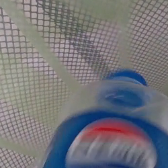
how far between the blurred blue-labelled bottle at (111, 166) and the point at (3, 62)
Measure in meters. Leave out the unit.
0.071

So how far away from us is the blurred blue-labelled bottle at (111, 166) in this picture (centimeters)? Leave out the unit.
8.0

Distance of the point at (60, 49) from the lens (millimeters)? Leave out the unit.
142

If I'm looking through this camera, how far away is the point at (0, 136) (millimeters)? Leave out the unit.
145

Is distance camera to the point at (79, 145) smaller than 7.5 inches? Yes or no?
Yes.

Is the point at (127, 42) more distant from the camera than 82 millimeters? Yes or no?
Yes.

